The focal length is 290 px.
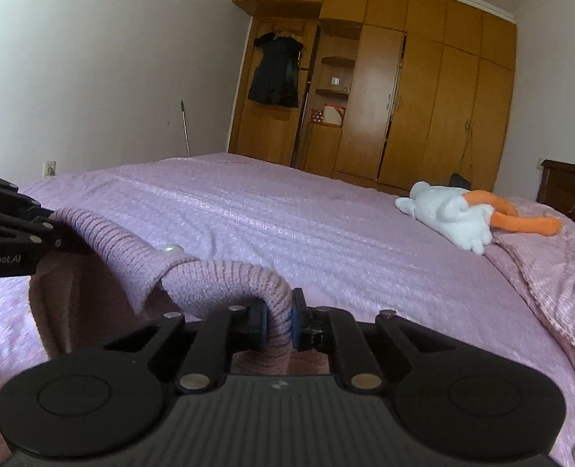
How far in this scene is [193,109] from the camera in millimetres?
2613

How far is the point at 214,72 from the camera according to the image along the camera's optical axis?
267.5 centimetres

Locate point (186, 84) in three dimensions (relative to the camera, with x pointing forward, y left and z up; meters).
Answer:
(2.361, 0.938, 1.391)

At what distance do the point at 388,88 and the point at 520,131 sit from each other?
1301mm

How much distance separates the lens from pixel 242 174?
1.186m

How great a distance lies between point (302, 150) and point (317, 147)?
11.21 inches

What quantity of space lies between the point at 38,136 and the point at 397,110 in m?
2.801

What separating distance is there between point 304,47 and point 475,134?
2016 mm

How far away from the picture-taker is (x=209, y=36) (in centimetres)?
234.6

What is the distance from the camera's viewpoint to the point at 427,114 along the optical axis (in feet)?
7.555

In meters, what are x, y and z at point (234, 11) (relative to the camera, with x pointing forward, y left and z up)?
(2.483, 0.574, 2.424)

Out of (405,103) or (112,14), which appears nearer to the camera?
(112,14)

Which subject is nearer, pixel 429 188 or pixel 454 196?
pixel 454 196

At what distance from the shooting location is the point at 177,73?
86.33 inches

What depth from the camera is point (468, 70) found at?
203.1cm

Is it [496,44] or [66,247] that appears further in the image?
[496,44]

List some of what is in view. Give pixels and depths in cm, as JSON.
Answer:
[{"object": "hanging dark garment", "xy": [278, 72], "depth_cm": 284.4}, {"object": "wooden wardrobe", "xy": [418, 92], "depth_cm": 225.6}]

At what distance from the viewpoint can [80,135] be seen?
151.5 cm
